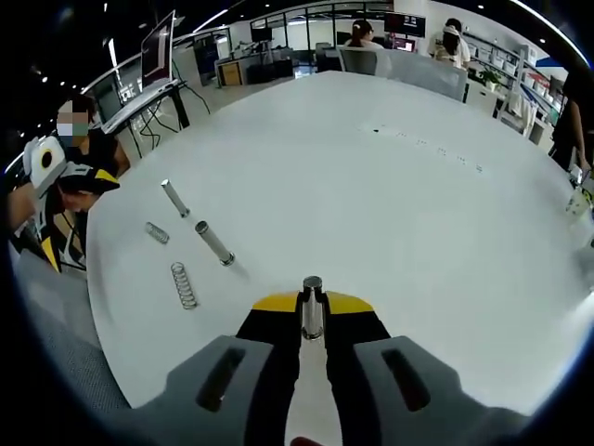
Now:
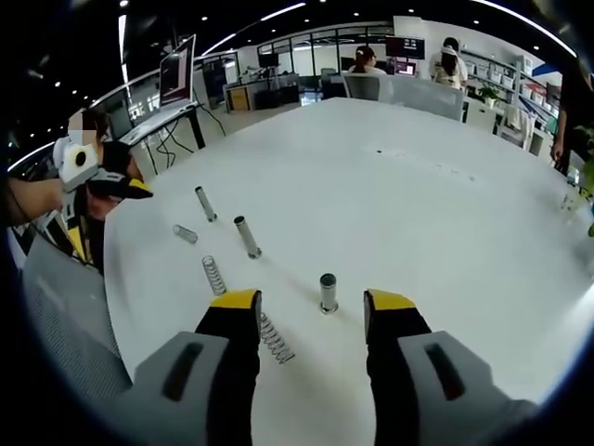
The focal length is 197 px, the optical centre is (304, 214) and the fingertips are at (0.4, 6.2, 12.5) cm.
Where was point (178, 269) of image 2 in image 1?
[150, 276]
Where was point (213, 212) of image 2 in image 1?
[184, 206]
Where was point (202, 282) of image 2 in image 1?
[173, 291]
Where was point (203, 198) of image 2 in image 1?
[172, 193]
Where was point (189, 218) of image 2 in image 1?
[162, 214]
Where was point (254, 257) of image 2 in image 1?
[227, 264]
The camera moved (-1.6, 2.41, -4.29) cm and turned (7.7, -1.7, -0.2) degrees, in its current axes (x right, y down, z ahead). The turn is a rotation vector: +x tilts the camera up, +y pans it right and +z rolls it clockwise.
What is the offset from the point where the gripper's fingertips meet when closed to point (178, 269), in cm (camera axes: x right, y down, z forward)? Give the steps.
In image 1: (150, 276)
Lens distortion: too large to triangulate
Depth by eye ≈ 21.5 cm
Right of the camera ≈ -16.7 cm
Down from the camera ≈ 7.4 cm
Offset = (right, down, depth) − fingertips = (-16.7, 7.4, 21.5) − (0.4, 6.2, 12.5) = (-17.1, 1.2, 9.0) cm
Is that point where the fingertips would close? no
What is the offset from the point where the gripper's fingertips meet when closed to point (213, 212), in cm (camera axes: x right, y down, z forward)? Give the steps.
In image 1: (184, 206)
Lens distortion: too large to triangulate
Depth by eye ≈ 28.4 cm
Right of the camera ≈ -14.3 cm
Down from the camera ≈ -0.3 cm
Offset = (right, down, depth) − fingertips = (-14.3, -0.3, 28.4) − (0.4, 6.2, 12.5) = (-14.7, -6.5, 15.9) cm
Is that point where the fingertips would close? no
